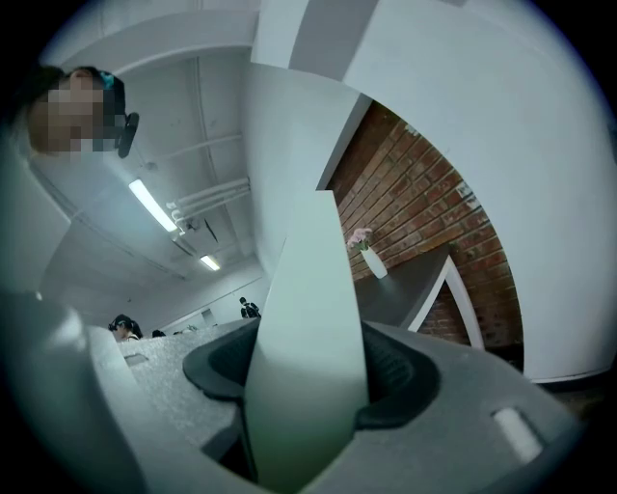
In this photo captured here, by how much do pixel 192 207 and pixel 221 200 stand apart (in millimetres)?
497

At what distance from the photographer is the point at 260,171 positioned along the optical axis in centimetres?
160.8

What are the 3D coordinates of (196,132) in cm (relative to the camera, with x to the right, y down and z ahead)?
(-147.2, -149.1, 132.7)

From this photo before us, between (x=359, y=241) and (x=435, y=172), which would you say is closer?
(x=435, y=172)

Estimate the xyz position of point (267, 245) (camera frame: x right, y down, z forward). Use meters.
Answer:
(-0.859, -0.023, 2.964)

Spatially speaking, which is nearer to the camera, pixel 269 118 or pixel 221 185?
pixel 269 118

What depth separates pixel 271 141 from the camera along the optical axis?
111.1 cm

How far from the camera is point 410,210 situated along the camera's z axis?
60.0cm

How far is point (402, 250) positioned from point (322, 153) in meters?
0.690

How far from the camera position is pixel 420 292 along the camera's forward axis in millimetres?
368

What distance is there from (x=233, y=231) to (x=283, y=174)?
3306mm

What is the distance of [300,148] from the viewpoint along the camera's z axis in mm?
856

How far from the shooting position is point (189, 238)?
243.2cm

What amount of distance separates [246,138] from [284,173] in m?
1.088

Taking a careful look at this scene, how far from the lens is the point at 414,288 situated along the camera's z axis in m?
0.423

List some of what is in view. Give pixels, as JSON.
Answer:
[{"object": "panel", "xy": [313, 338]}]

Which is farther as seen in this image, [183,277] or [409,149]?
[183,277]

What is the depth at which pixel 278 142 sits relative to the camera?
3.400 ft
